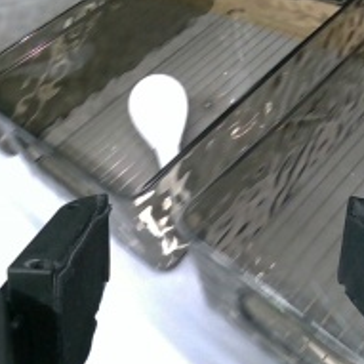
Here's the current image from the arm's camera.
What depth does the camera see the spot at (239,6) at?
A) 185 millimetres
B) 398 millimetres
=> B
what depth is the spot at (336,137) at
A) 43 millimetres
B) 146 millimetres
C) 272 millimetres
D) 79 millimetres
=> C
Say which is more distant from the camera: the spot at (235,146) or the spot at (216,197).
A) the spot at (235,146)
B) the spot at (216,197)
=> A
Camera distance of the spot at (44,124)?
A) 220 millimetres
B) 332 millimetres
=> B
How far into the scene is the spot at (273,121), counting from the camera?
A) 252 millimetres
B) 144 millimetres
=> A
